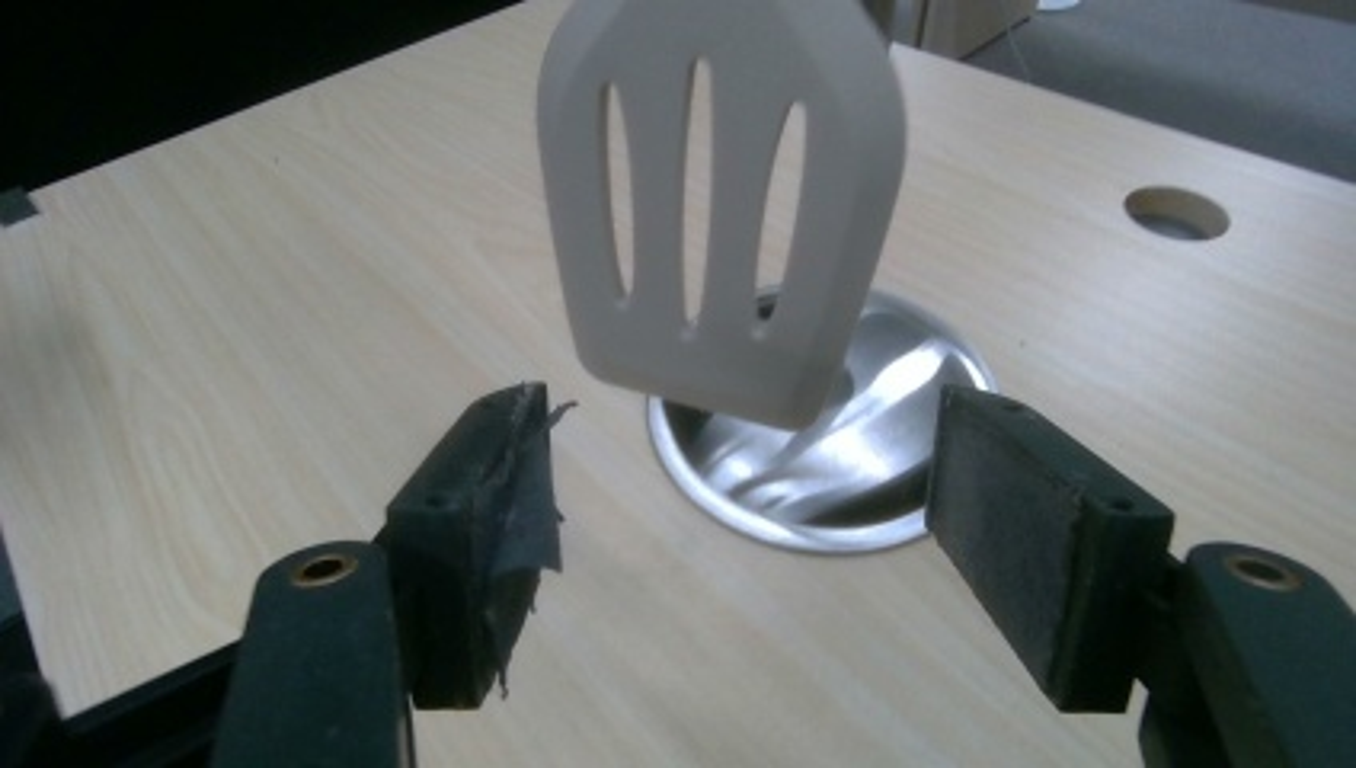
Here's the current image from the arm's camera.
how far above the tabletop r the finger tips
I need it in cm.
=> 14.6
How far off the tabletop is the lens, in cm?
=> 23.7
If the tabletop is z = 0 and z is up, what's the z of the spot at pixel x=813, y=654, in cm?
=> 0.0
